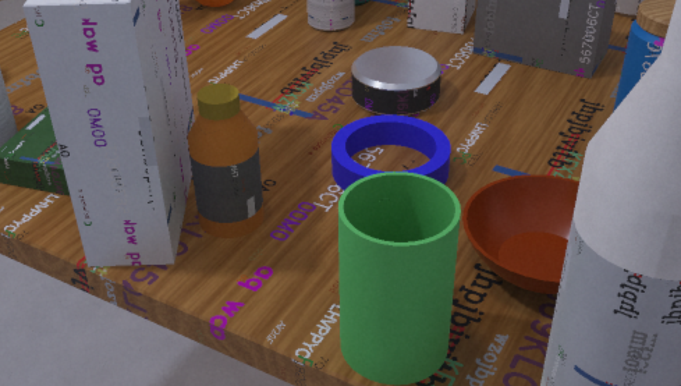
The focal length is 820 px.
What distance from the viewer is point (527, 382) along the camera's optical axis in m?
0.513

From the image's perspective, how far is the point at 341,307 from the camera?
50.8cm

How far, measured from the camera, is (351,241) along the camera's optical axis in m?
0.461

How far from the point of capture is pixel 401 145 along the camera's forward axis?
72.9cm

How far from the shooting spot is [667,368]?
40.0 centimetres

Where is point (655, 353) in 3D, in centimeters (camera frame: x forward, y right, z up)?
(39.3, 14.8, -7.5)

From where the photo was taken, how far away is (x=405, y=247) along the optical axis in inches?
17.56

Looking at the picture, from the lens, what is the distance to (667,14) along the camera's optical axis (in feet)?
2.219

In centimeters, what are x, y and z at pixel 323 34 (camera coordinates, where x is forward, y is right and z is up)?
(91.4, -1.9, 17.7)

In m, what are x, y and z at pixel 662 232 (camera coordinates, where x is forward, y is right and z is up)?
(0.353, 0.136, -0.016)

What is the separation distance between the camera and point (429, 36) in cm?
90.5

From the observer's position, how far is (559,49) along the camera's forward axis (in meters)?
0.821
